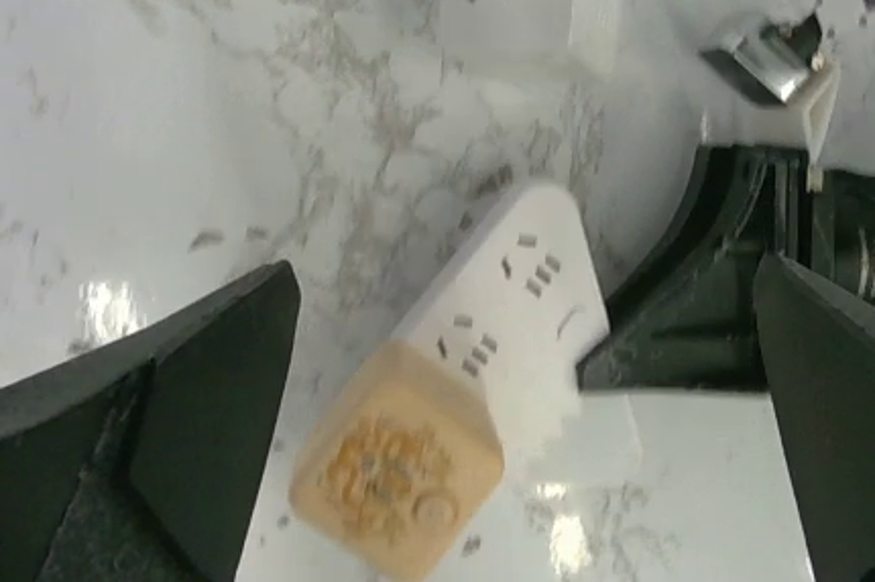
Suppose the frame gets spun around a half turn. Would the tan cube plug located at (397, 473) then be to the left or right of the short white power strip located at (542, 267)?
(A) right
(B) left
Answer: A
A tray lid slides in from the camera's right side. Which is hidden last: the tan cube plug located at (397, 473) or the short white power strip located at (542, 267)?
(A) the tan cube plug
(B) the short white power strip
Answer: A
